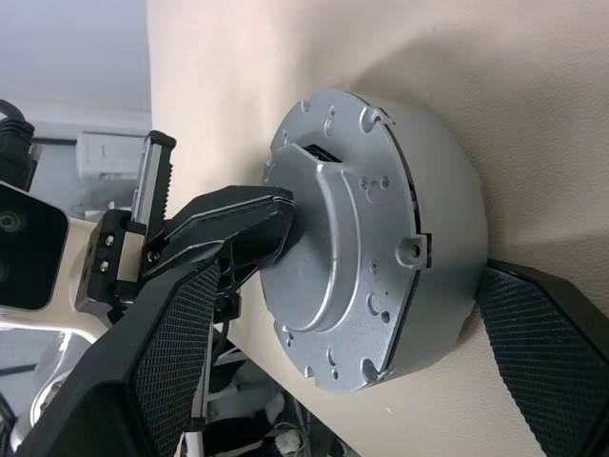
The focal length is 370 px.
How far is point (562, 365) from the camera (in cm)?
6.7
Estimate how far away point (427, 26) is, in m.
0.112
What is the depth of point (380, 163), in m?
0.088
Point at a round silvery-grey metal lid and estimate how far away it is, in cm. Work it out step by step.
Position in the image: (337, 290)
Edges: (340, 391), (349, 94)
Size in the image = √((349 − 340)² + (391 − 94)²) = 297 px
Real size ≈ 8.2 cm
Distance = focal length × real size ÷ size in the image = 370 × 8.2 ÷ 297 = 10.2 cm
